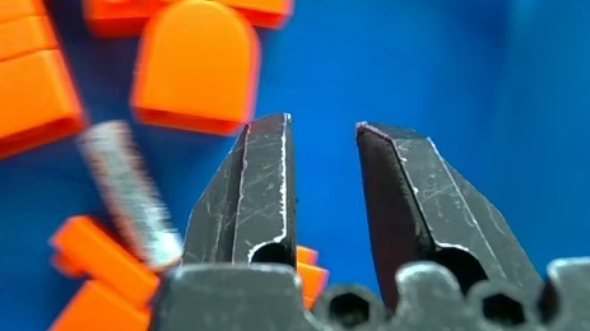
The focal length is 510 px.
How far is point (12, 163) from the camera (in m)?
0.150
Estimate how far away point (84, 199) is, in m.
0.154
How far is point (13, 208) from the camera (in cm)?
14.9
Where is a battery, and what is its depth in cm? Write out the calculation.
Location: (128, 190)
Edge pixels: (107, 207), (155, 185)
Apparent size = √((155 - 107)² + (207 - 185)²) = 53 px
True size ≈ 1.6 cm
Depth = focal length · true size / apparent size = 510 · 1.6 / 53 = 15.4 cm
